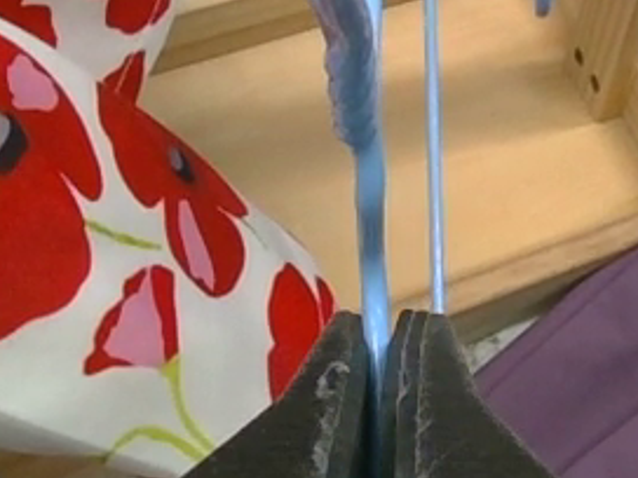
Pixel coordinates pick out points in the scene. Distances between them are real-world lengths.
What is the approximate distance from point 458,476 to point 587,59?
0.524 meters

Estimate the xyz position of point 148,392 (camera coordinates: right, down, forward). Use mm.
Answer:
(-33, 30, 208)

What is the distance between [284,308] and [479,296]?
24.7 centimetres

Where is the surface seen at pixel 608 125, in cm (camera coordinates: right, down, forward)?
(17.4, -6.8, 58.8)

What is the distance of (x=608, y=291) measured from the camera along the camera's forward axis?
1.592 feet

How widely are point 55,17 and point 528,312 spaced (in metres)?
0.308

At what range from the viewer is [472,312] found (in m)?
0.501

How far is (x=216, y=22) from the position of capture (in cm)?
60.0

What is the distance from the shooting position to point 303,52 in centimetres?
62.1

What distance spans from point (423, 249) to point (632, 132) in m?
0.146

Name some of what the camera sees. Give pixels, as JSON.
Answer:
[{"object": "blue hanger", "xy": [371, 172]}]

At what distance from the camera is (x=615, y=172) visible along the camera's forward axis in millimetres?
575

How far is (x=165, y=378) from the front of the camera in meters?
0.211

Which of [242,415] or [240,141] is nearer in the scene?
[242,415]

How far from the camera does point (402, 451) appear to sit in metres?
0.092

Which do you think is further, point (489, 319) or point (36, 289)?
point (489, 319)

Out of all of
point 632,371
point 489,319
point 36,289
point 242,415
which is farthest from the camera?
point 489,319

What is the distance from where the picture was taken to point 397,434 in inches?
3.82
